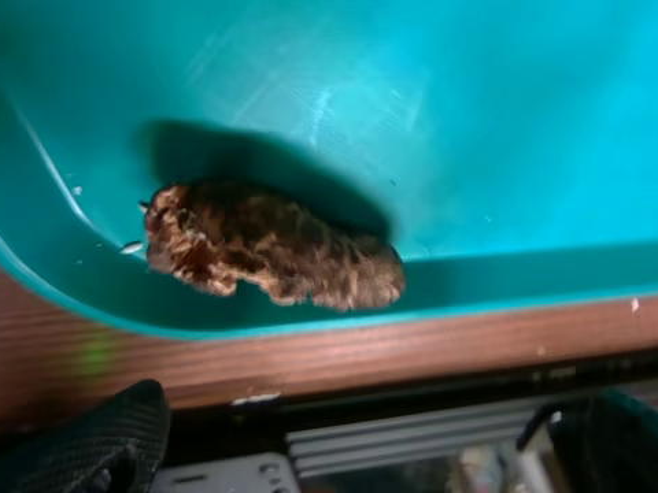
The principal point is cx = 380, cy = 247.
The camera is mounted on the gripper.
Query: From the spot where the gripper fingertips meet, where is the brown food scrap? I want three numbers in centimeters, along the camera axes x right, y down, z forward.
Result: (-3.4, -3.7, 0.8)
